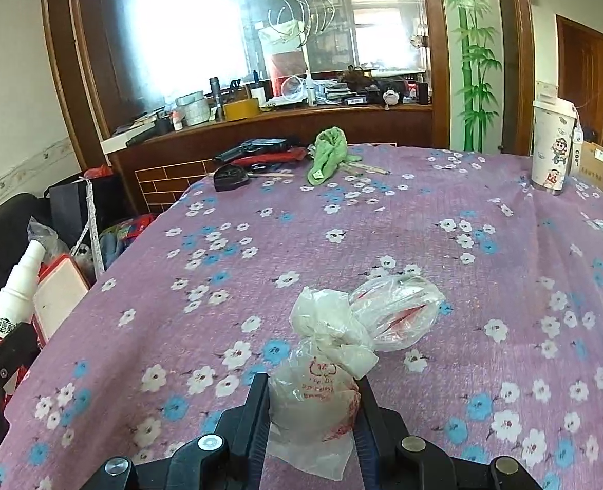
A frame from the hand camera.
Give the depth of the spot at (522, 277) relative to the camera. Report lengths in centimeters. Answer in a sentence.
Seen from the camera, the spot at (522, 277) lies at a depth of 27.8 cm.

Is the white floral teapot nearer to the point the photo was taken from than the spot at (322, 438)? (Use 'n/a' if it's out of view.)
n/a

Depth estimate for the tall paper cup, please. Report lengths in centimeters. Answer in a sentence. (Use 'n/a' if it's out of view.)
Relative to the camera, the tall paper cup sits at a depth of 41.0 cm.

Depth reading at the purple flowered tablecloth seen at (467, 281)? Report lengths in centimeters. Answer in a sentence. (Use 'n/a' if it's out of view.)
Relative to the camera, the purple flowered tablecloth seen at (467, 281) sits at a depth of 28.9 cm.

Which is the closer of the two, the spot at (339, 82) or the spot at (186, 179)? Answer in a sentence.
In this photo, of the spot at (339, 82) and the spot at (186, 179), the one closer to the camera is the spot at (339, 82).

The spot at (495, 466) from the knotted white plastic bag seen at (328, 358), distance? Report lengths in centimeters. Answer in a sentence. (Use 'n/a' if it's out of view.)
The Euclidean distance from the spot at (495, 466) to the knotted white plastic bag seen at (328, 358) measures 6.3 cm.

